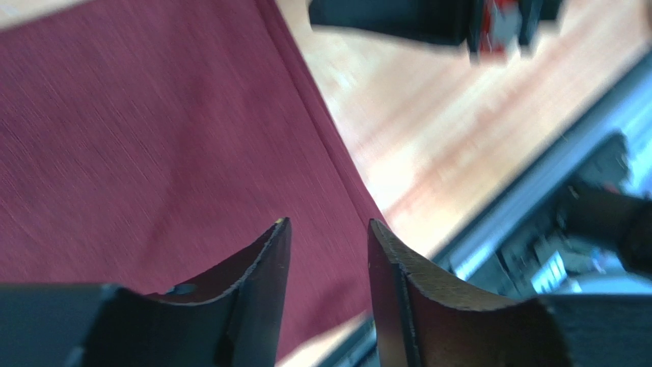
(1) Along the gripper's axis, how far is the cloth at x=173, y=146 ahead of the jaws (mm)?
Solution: 56
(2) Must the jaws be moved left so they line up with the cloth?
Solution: yes
